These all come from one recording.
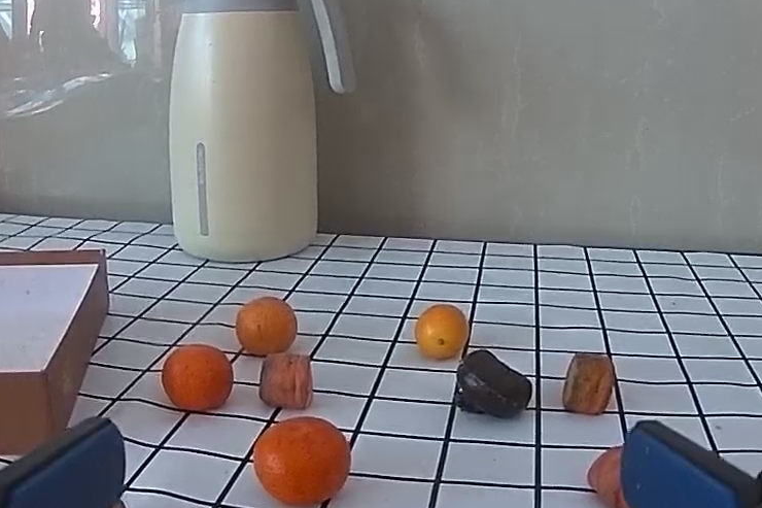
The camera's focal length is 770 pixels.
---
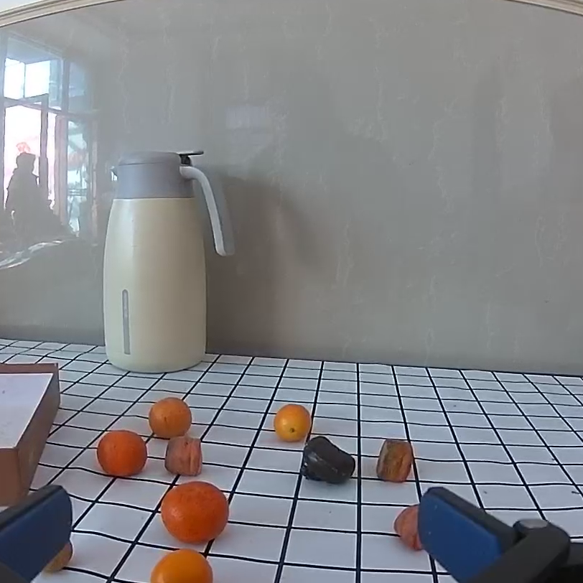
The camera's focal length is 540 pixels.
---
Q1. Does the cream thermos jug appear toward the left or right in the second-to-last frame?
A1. Left.

